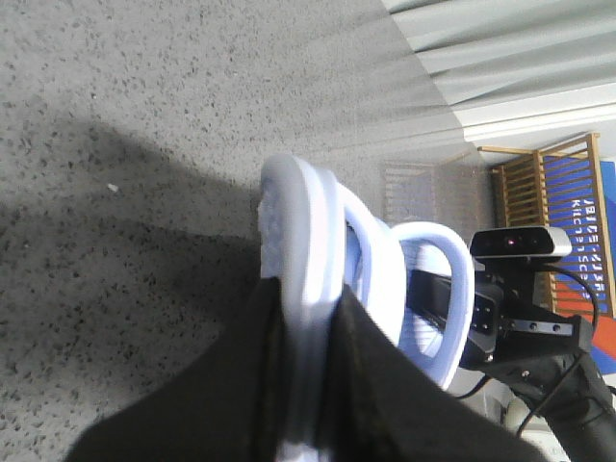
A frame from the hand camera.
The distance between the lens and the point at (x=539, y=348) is 32.0 cm.
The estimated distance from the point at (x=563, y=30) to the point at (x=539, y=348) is 53.2 cm.
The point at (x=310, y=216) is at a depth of 11.4 cm.
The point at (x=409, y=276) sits 31.9 cm from the camera.
